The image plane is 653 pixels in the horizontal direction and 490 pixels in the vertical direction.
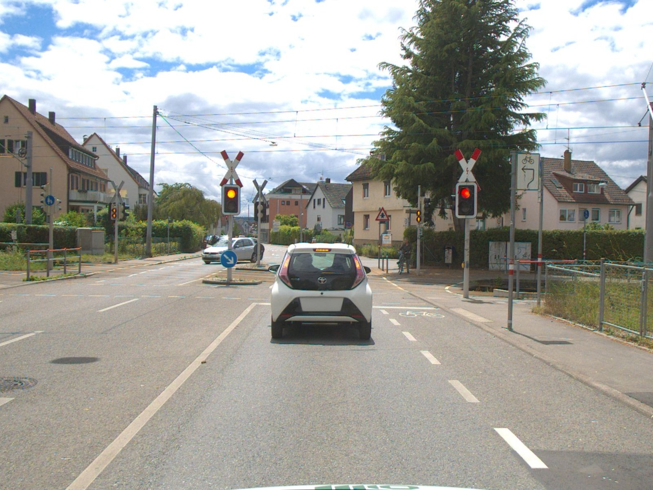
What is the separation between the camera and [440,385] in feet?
23.3

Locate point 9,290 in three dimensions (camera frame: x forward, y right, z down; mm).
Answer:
(19491, -9344, 1261)

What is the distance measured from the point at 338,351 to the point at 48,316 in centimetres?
683

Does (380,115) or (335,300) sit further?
(380,115)

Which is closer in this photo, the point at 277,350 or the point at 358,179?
the point at 277,350

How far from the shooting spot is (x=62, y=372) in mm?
7672

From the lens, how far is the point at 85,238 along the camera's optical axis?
128 ft

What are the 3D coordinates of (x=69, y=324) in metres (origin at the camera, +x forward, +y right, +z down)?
(11.87, -4.60, 1.35)

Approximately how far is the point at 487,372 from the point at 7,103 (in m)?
60.3

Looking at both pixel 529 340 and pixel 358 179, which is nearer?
pixel 529 340

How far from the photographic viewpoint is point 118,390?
264 inches

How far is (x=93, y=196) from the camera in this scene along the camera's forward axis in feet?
197

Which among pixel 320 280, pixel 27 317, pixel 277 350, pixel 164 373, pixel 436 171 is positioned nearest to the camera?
pixel 164 373

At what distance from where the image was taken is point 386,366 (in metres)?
8.37

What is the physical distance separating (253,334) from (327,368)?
10.4ft

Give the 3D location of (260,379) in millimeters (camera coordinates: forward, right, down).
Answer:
(7312, -735, 1424)

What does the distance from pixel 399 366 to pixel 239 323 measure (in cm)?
468

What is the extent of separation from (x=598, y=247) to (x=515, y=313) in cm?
1863

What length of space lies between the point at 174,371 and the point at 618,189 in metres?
69.2

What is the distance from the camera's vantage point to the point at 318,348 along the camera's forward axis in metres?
9.53

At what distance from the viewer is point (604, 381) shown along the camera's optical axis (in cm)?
736

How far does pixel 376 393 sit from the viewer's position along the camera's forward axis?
22.0 feet

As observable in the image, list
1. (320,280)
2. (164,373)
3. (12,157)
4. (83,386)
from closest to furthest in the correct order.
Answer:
(83,386) → (164,373) → (320,280) → (12,157)
